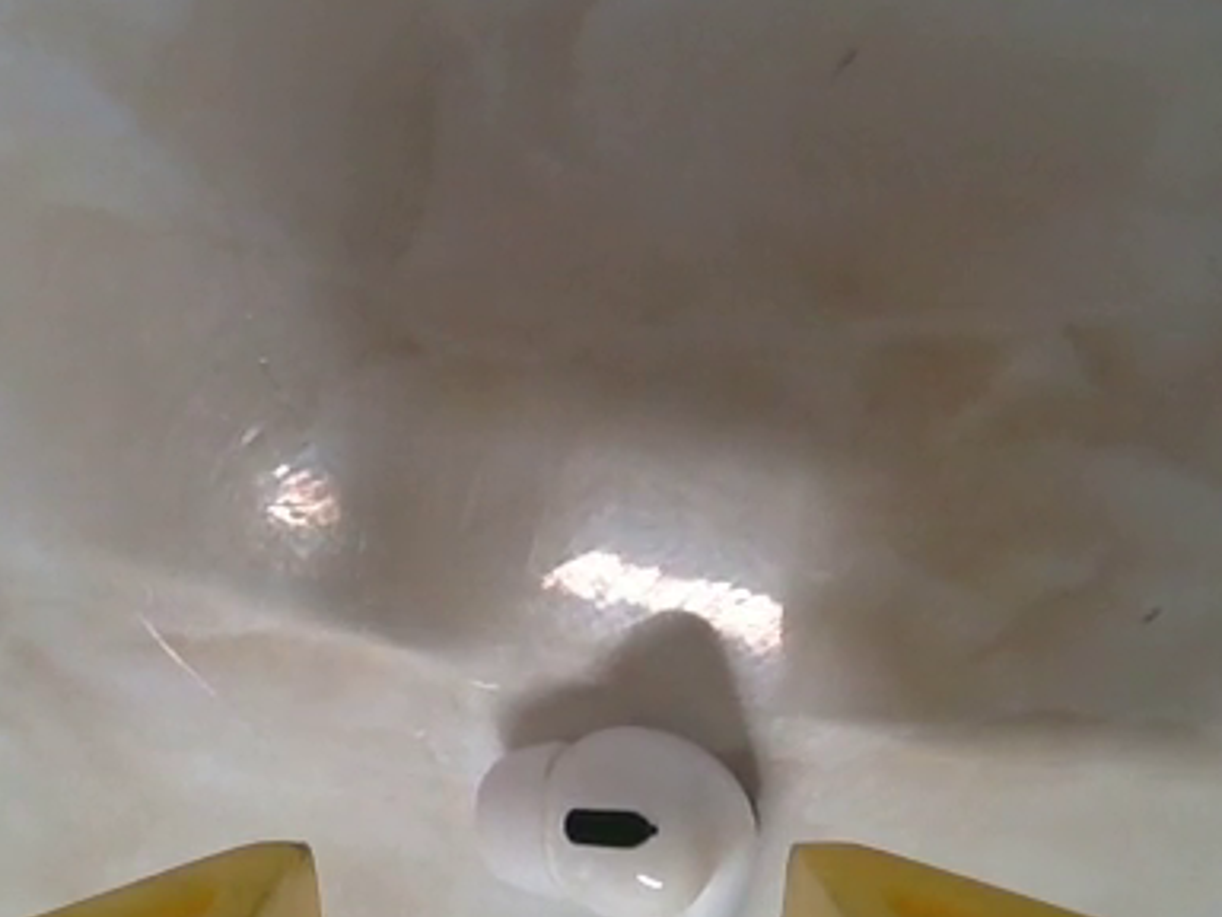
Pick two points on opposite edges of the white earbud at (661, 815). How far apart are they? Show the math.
Physical size: about 1.6 cm
Opposite edges: (583, 906), (712, 758)
Size in pixels = sqrt((712 - 583)^2 + (906 - 758)^2) = 196 px
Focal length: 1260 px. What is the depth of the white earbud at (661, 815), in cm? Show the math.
Distance = focal length * physical size / size in pixels = 1260 * 1.6 / 196 = 10.3 cm
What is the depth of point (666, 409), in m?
0.10
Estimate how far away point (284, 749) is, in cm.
11.6
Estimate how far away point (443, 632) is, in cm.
10.7
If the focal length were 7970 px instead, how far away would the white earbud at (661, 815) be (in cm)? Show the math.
Distance = focal length * physical size / size in pixels = 7970 * 1.6 / 196 = 65.1 cm
